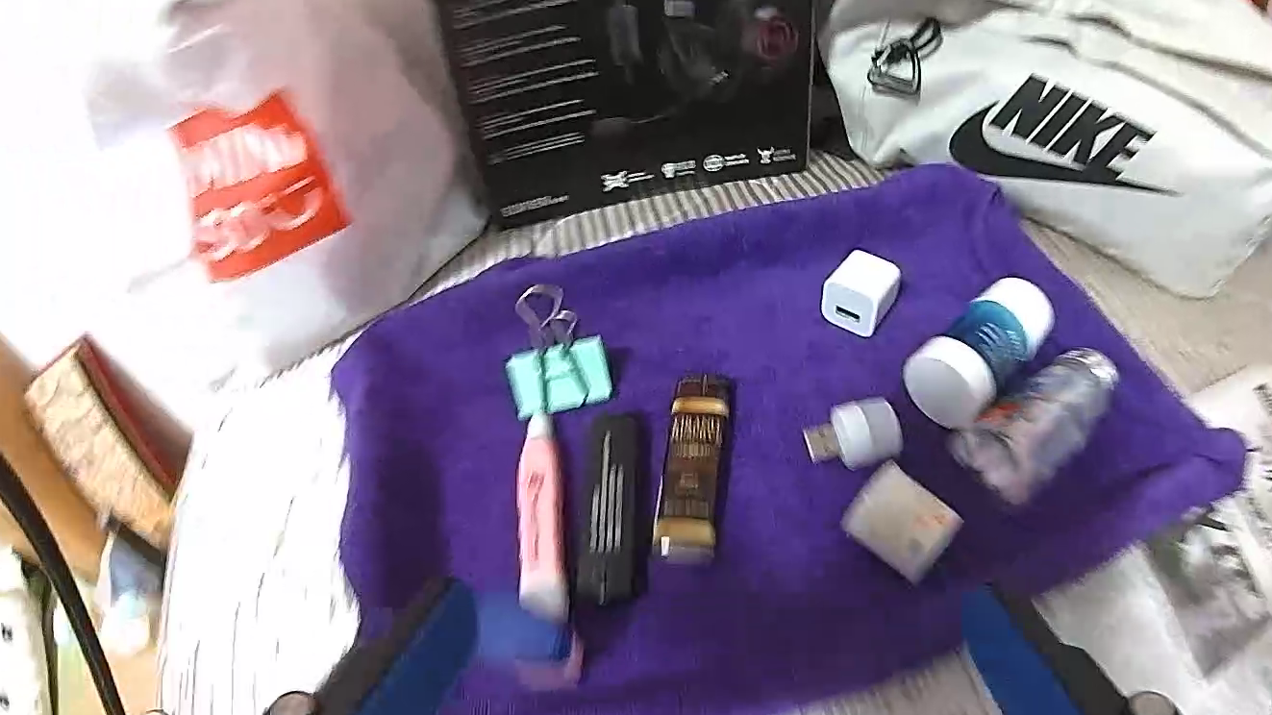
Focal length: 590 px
1. Quick one: tapping the teal binder clip to move it nearer the white charger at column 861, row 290. right or left side, as seen in the image?
A: right B: left
B
2. A tray lid slides in from the camera's right side. Which is hidden last: the white charger or the teal binder clip?
A: the white charger B: the teal binder clip
B
